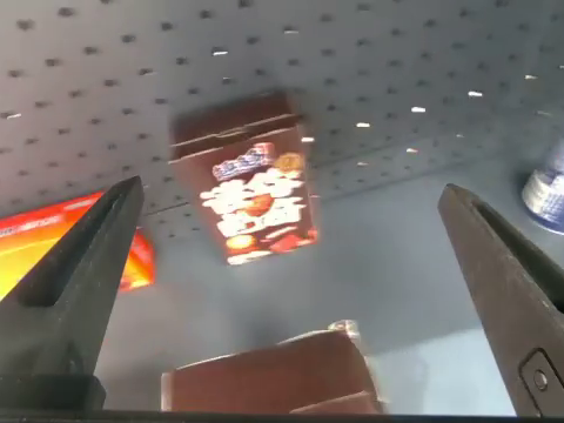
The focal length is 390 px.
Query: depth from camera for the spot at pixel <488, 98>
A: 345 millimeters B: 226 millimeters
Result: A
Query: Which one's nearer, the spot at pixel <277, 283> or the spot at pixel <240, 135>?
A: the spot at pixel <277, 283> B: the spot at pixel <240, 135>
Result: B
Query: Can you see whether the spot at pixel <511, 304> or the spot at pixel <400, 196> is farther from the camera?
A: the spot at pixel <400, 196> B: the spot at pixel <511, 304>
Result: A
